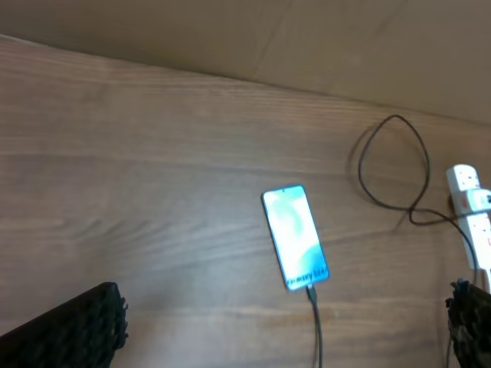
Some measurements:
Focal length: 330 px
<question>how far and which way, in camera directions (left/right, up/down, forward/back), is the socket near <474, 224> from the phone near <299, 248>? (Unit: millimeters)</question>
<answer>right by 348, up by 24 and forward by 119</answer>
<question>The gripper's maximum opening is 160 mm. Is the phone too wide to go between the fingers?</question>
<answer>No.</answer>
